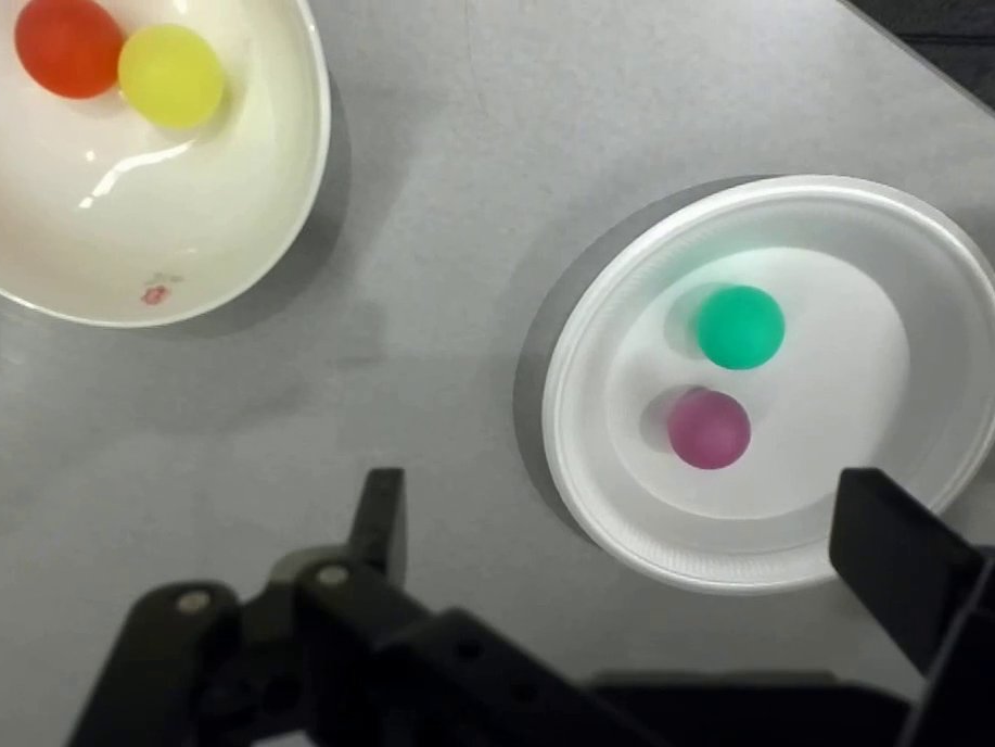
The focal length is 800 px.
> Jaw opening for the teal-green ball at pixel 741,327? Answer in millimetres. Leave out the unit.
38
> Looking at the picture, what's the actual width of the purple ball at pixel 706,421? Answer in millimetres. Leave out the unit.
38
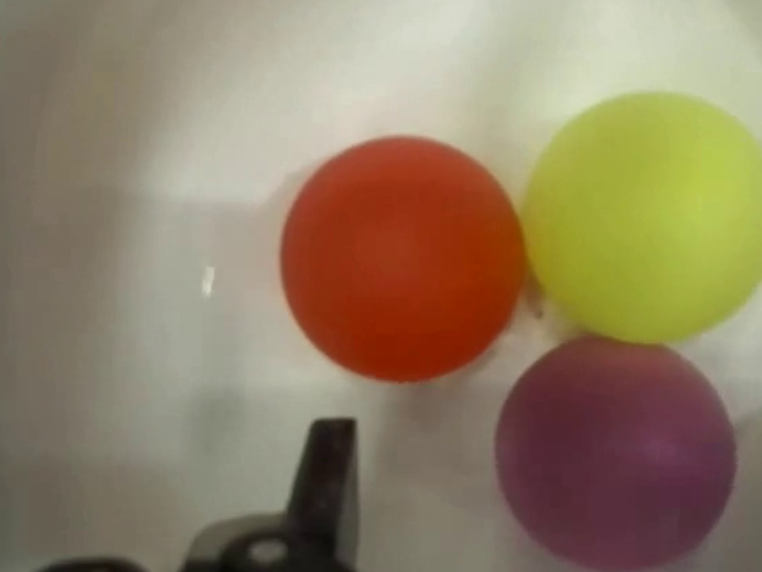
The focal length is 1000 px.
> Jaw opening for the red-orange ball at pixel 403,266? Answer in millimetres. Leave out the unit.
37
